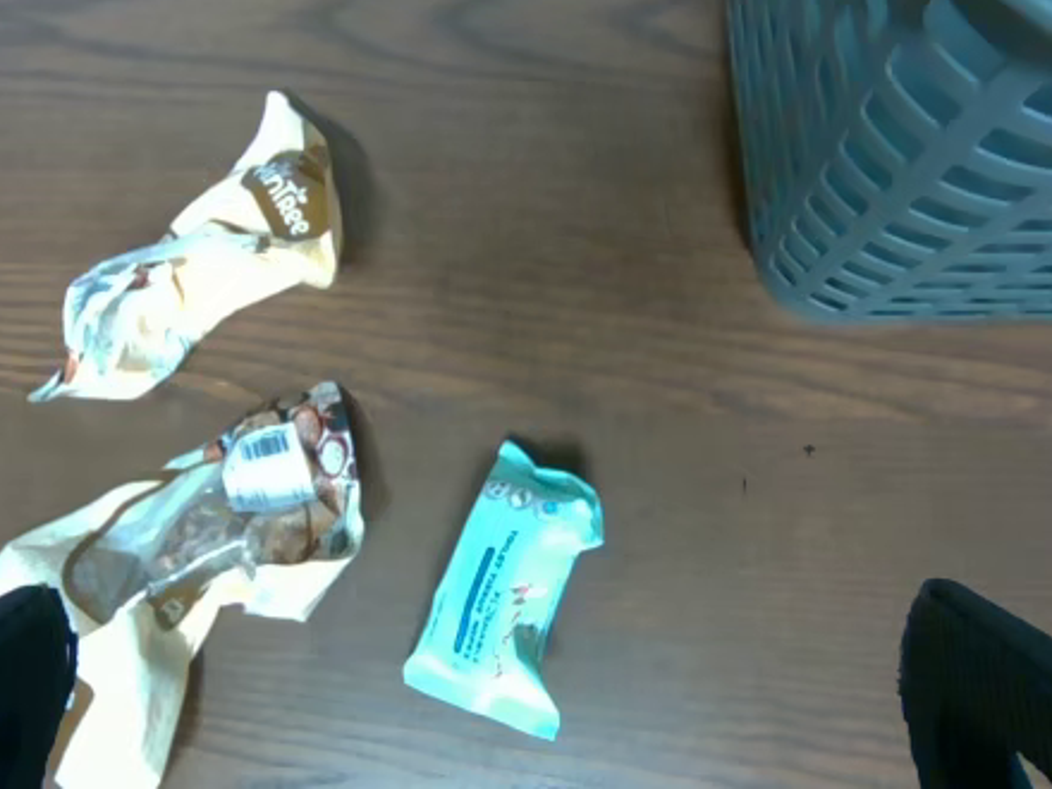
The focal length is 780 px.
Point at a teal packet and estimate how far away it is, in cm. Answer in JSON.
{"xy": [536, 515], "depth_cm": 35.1}
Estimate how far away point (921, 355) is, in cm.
40.6
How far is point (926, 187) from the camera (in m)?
0.245
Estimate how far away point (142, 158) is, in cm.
47.6
